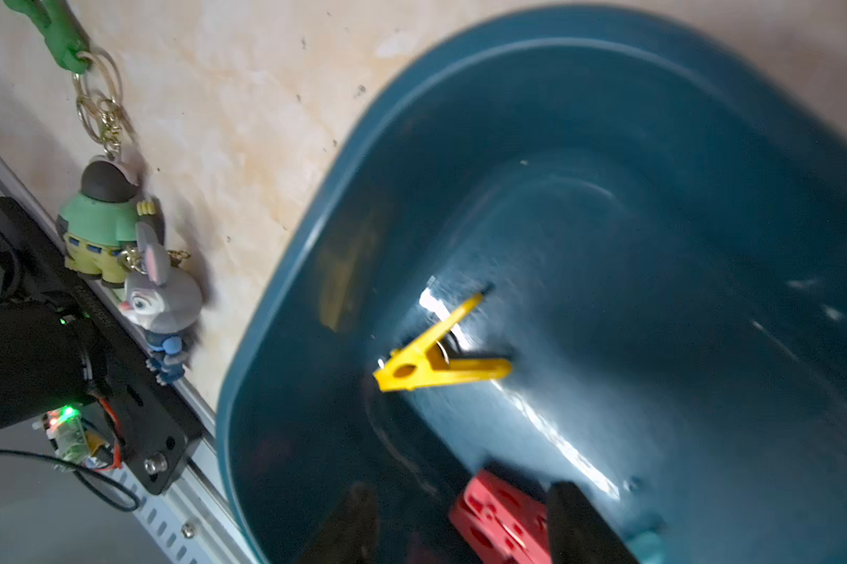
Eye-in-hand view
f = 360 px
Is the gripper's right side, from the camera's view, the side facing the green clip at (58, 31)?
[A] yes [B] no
[B]
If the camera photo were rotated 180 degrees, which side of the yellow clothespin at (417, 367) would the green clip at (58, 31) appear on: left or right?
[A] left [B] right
[B]
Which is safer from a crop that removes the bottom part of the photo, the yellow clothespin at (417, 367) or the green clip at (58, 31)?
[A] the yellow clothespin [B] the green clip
[B]
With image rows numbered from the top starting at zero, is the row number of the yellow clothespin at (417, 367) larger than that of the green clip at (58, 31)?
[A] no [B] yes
[B]
